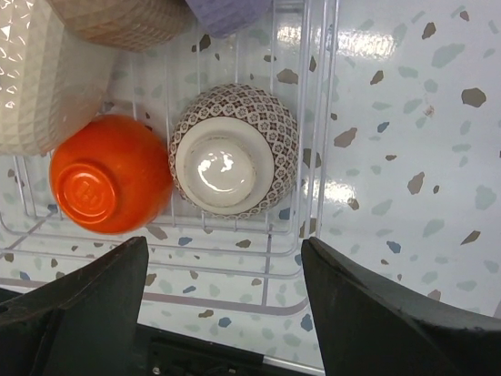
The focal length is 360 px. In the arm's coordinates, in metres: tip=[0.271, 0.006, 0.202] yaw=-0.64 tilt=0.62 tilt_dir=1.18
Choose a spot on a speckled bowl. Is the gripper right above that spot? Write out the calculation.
Speckled bowl: at (234, 140)
Where the gripper would land: (252, 182)
Gap right in the image ≈ -0.014 m
Gap up in the image ≈ 0.028 m
Image right, in the arm's axes = (cos(yaw), sin(yaw)) = (cos(-0.64), sin(-0.64)) = (0.802, -0.597)
Image up, in the arm's axes = (-sin(yaw), cos(yaw)) = (0.597, 0.802)
Move = gap right × image right + gap up × image up = -0.014 × (0.802, -0.597) + 0.028 × (0.597, 0.802) = (0.005, 0.031) m
Target = tip + move = (0.271, 0.006) + (0.005, 0.031) = (0.276, 0.037) m
Length of the move = √(0.005² + 0.031²) = 0.031 m
Lined up (within 0.02 m)? 0.031 ≥ 0.02, so no
